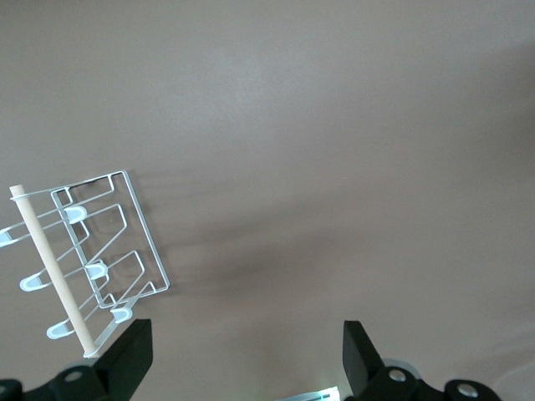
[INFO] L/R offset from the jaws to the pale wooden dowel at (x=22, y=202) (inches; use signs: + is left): 11
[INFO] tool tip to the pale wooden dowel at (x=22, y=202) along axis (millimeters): 223
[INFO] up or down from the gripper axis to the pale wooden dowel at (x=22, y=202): up
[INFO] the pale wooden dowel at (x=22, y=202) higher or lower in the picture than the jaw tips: higher
